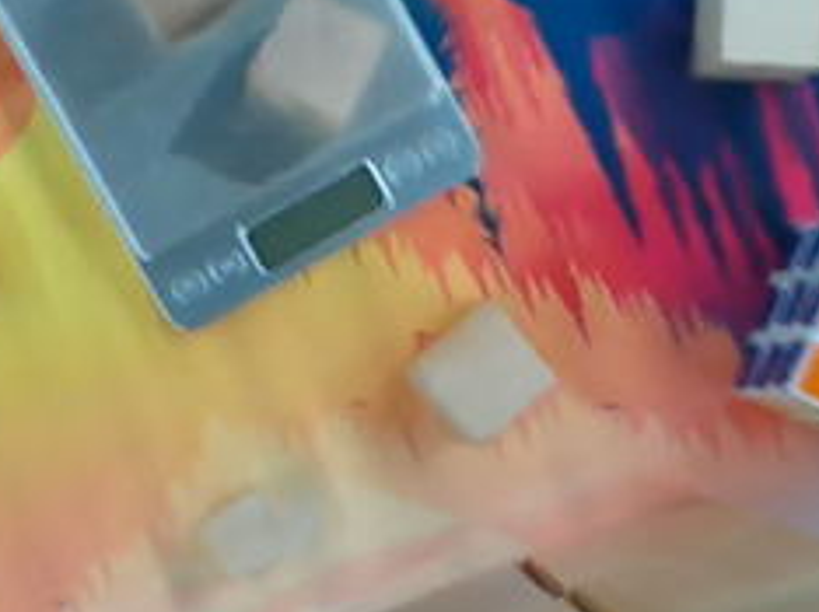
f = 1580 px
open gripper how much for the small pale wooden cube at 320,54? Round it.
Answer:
about 3 cm
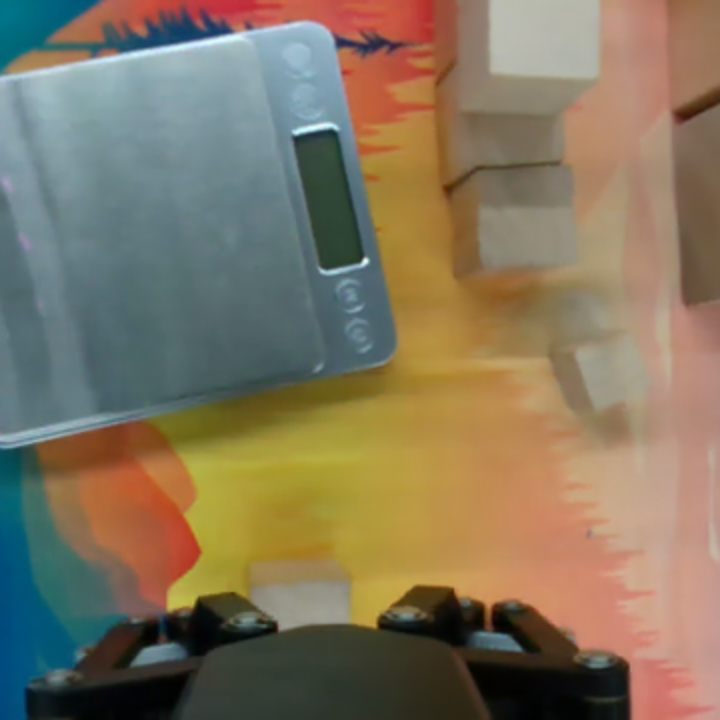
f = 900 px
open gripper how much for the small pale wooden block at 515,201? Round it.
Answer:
about 4 cm
